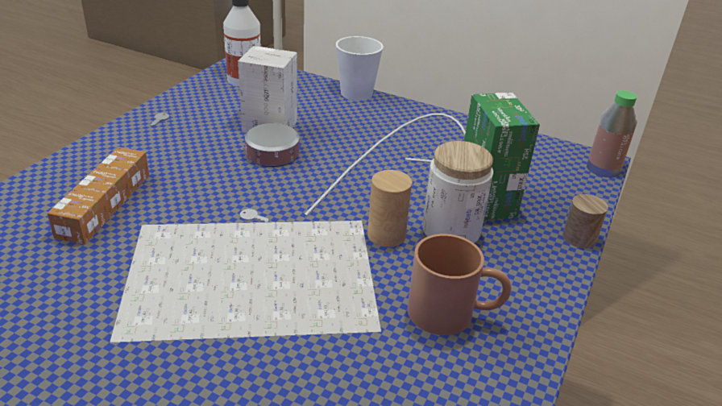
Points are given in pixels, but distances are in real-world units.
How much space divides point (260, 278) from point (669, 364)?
49.68 inches

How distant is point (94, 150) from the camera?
102.8 cm

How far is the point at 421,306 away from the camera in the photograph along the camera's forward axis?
2.416 feet

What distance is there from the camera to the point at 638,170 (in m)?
2.407

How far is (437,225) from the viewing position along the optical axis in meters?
0.860

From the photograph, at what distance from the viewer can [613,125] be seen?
0.996 meters

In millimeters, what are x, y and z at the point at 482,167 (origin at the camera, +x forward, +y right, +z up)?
(810, 150, 43)

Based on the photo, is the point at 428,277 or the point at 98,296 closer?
the point at 428,277

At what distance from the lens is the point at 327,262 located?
83.9 cm

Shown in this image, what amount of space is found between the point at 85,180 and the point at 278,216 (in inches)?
10.42

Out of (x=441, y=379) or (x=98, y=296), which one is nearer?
(x=441, y=379)

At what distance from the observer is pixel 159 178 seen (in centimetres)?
97.4

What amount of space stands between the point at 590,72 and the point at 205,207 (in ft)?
2.866

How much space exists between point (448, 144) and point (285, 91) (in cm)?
31.9

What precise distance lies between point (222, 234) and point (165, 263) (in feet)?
0.287

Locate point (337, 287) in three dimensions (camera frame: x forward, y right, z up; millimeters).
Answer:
(801, -29, -103)

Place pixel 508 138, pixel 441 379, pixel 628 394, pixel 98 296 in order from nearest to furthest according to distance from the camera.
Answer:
pixel 441 379, pixel 98 296, pixel 508 138, pixel 628 394

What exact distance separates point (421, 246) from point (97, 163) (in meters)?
0.545

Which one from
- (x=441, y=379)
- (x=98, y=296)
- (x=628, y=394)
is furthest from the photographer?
(x=628, y=394)

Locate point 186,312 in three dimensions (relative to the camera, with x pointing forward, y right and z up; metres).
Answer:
(0.752, -0.200, -0.126)

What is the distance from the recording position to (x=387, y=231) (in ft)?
2.806

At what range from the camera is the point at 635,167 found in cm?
242.4

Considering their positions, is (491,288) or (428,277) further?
(491,288)
